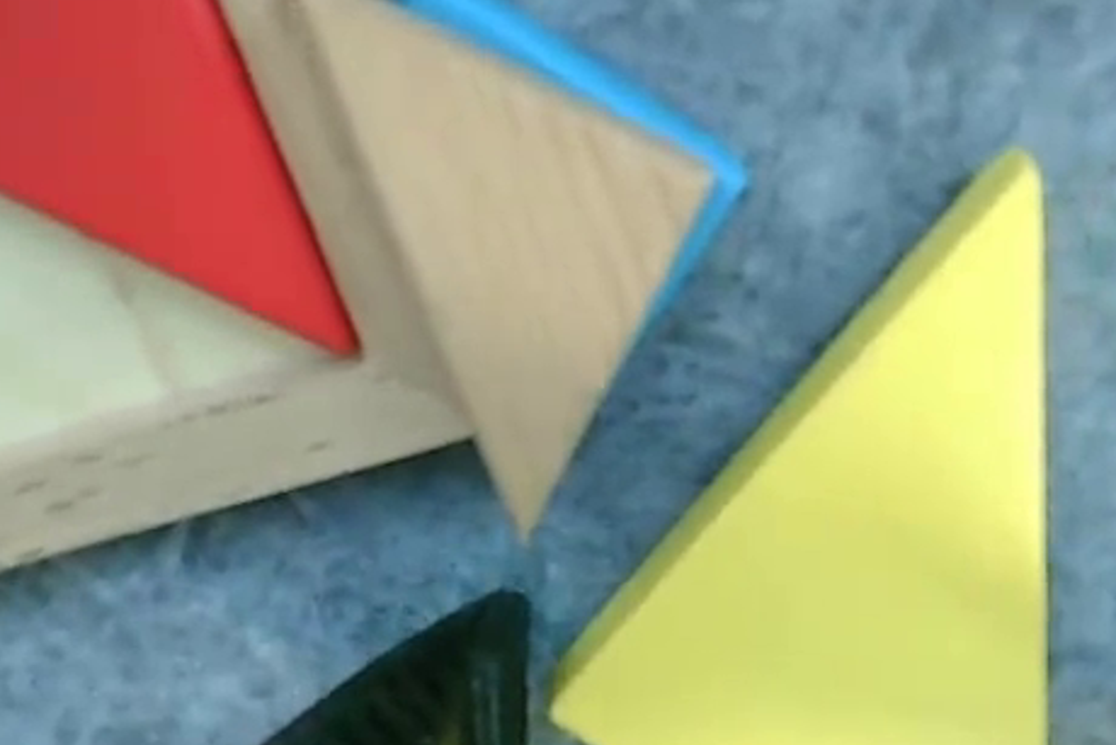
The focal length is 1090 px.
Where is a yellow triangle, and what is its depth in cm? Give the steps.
Location: (818, 668)
Opposite edges: (631, 581), (1044, 581)
Span in the image = 1044 - 631 = 413 px
Actual span ≈ 3.9 cm
Distance from the camera = focal length × actual span / span in the image = 1090 × 3.9 / 413 = 10.3 cm
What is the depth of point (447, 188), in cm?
8.5
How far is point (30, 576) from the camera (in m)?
0.115
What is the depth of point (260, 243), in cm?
9.0
